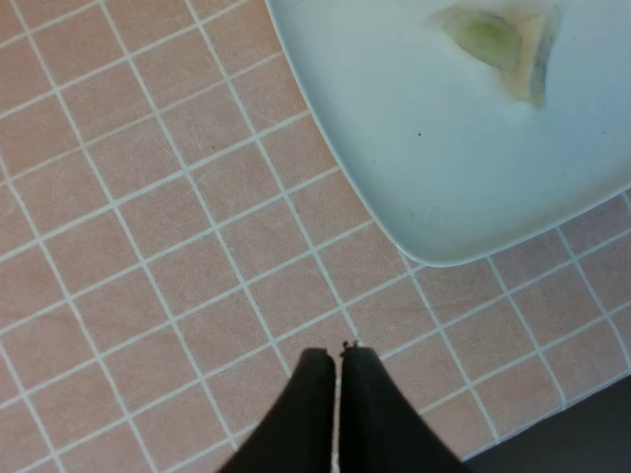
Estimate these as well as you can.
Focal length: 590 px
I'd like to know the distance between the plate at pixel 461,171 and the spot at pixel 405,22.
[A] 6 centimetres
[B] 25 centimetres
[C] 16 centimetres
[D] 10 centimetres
[D]
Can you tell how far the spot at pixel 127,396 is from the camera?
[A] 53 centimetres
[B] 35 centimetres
[B]
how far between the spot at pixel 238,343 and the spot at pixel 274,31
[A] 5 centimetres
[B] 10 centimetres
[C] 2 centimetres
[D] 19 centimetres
[D]
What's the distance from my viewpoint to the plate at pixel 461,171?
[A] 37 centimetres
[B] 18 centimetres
[A]
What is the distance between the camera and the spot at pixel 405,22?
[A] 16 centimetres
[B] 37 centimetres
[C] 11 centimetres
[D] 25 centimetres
[B]
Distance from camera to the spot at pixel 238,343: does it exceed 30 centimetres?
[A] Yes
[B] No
[A]
